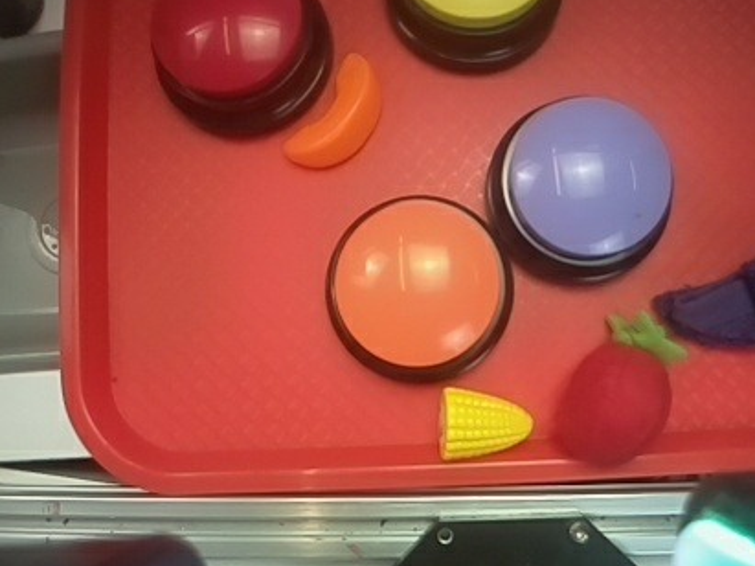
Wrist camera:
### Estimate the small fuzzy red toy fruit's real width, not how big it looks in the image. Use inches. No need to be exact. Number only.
2

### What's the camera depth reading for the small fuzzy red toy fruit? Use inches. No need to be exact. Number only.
10

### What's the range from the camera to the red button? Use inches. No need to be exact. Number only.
10

